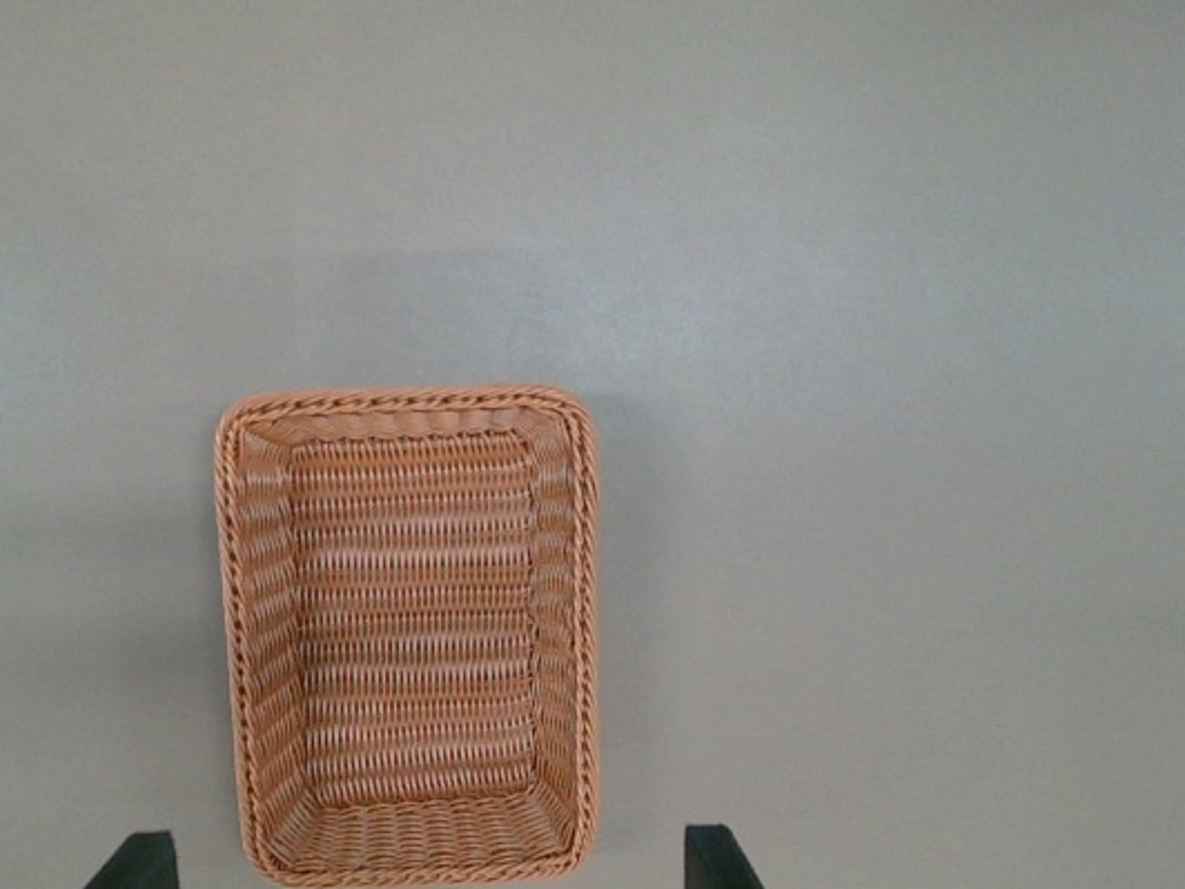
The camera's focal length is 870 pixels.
Not the length, the width: how wide is the reddish-brown basket?
[A] 24.1 cm
[B] 175.1 cm
[C] 46.6 cm
[D] 90.4 cm
A
What's the camera depth reading for the reddish-brown basket?
[A] 122.5 cm
[B] 61.6 cm
[C] 86.9 cm
[D] 43.7 cm
B
Check the length of the reddish-brown basket.
[A] 84.7 cm
[B] 33.8 cm
[C] 53.5 cm
[D] 134.1 cm
B
